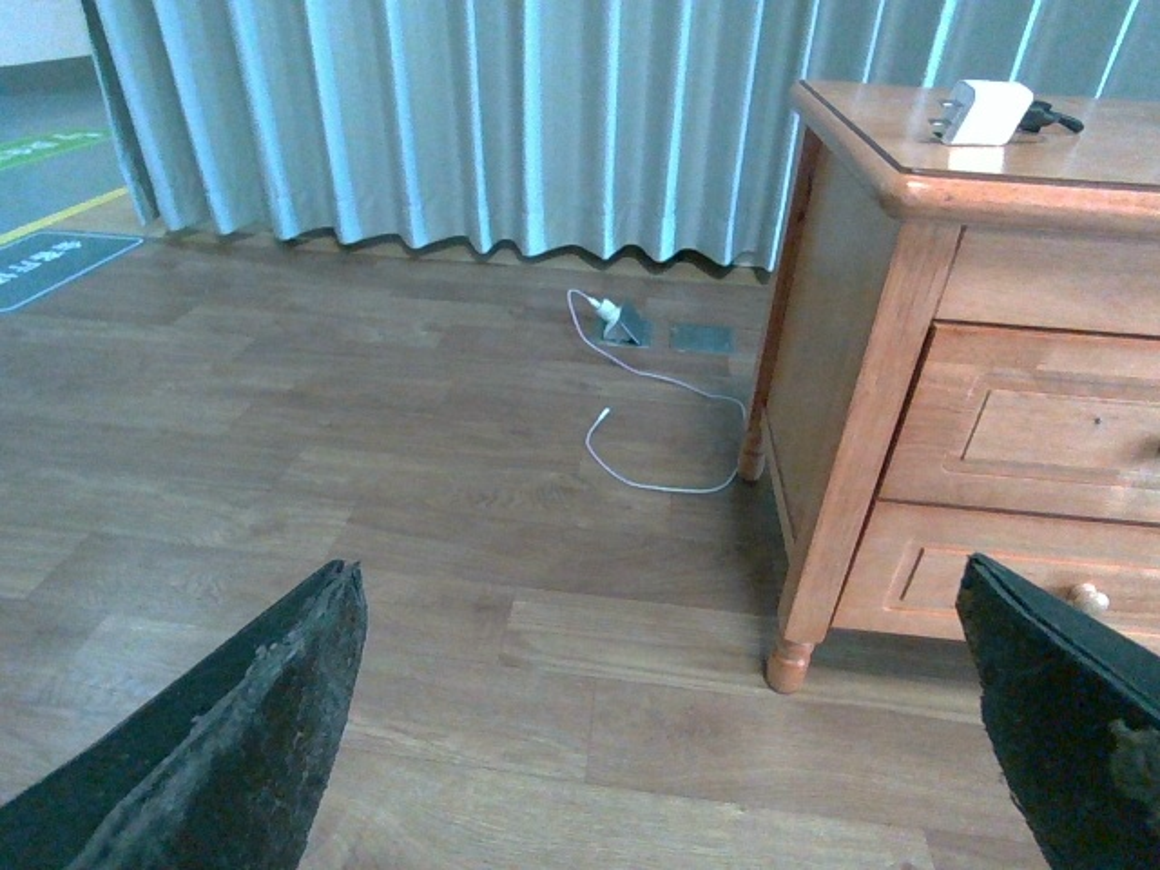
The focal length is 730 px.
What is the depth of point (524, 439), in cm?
110.3
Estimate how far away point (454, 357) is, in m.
1.311
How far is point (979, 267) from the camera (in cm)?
45.4
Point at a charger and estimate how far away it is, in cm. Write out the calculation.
Position in the image: (983, 115)
Opposite edges: (943, 113), (1024, 113)
Apparent span = 1024 - 943 = 81 px
Actual span: about 5.1 cm
Depth = focal length * actual span / apparent span = 730 * 5.1 / 81 = 46.0 cm
